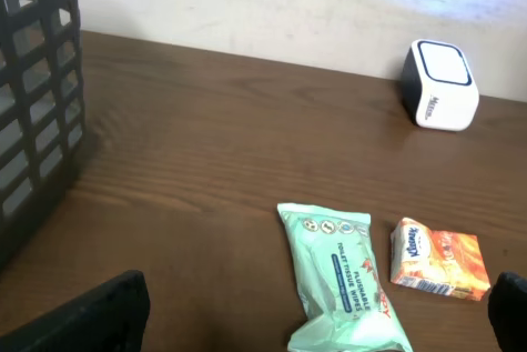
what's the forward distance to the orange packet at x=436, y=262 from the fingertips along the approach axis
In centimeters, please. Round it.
Around 15 cm.
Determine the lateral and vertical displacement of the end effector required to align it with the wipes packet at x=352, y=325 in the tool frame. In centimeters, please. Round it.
2 cm to the right, then 12 cm down.
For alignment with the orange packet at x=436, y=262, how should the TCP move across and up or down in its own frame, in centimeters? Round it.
10 cm to the right, then 12 cm down.
